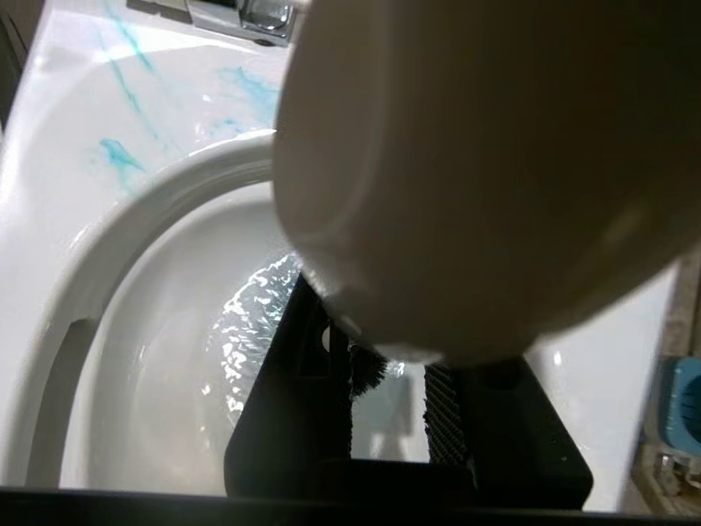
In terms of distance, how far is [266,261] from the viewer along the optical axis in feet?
1.296

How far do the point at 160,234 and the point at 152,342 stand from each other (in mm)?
87

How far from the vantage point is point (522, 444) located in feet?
0.244

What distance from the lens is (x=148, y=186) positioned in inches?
10.33

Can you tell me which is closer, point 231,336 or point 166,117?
point 166,117

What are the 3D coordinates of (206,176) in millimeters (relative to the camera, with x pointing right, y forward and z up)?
(-89, 287, 53)

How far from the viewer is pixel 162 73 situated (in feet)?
0.882

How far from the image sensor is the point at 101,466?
0.309 m

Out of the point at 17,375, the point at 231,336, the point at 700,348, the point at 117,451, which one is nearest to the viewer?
the point at 17,375

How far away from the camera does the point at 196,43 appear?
27.3 centimetres

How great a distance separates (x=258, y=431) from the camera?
2.91 inches

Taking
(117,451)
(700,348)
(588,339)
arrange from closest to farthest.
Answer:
(588,339)
(117,451)
(700,348)

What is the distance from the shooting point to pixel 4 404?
23.7 cm

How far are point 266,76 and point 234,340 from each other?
219mm

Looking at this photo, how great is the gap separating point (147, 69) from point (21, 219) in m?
0.109

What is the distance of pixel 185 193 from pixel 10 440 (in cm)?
16.3

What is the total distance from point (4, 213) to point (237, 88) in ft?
0.477

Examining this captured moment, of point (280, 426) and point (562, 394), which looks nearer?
point (280, 426)

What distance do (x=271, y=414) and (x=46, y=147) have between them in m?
0.255

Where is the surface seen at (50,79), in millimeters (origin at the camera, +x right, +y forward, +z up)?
(-171, 263, 105)

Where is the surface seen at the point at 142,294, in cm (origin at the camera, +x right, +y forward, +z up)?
(-14.4, 32.0, -2.2)

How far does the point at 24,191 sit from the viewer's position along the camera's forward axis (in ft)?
0.830

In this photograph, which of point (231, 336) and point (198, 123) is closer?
point (198, 123)
